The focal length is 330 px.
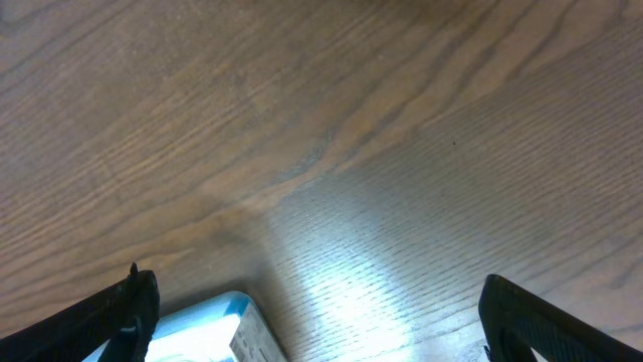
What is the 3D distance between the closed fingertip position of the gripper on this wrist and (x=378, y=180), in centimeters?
17.1

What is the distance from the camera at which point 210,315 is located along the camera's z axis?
0.276 m

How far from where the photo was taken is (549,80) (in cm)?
22.6

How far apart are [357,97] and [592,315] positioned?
0.828 feet

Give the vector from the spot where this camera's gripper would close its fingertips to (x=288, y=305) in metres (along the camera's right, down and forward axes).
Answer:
(-0.026, 0.076, 0.194)

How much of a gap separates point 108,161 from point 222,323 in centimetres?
17.1

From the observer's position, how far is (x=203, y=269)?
0.960 ft

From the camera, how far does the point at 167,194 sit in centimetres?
28.2

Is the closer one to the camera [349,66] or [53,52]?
[349,66]

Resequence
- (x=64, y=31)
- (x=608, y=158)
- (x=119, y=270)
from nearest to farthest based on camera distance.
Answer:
(x=608, y=158) < (x=64, y=31) < (x=119, y=270)

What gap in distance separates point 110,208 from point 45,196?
0.065 m

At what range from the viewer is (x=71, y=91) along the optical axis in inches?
10.79

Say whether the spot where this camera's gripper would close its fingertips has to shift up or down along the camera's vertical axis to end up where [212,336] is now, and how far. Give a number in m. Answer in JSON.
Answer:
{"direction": "down", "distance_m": 0.094}

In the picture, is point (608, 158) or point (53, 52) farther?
point (53, 52)

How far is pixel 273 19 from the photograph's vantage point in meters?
0.242

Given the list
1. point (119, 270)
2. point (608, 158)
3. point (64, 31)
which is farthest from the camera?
point (119, 270)

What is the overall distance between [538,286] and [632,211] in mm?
85

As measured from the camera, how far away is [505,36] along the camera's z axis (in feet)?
0.735

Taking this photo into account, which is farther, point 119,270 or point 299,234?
point 119,270

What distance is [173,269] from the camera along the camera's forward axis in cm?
29.7

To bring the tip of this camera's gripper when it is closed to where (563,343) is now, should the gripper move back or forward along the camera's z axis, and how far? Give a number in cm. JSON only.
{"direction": "back", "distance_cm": 3.1}

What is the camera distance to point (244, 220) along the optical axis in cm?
27.8

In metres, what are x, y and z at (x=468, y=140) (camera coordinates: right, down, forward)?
(0.111, -0.029, 0.241)

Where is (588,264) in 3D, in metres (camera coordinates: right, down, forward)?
(0.207, 0.065, 0.247)

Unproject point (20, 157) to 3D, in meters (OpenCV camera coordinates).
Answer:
(-0.271, -0.020, 0.293)

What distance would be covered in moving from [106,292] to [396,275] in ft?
0.756

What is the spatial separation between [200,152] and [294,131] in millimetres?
82
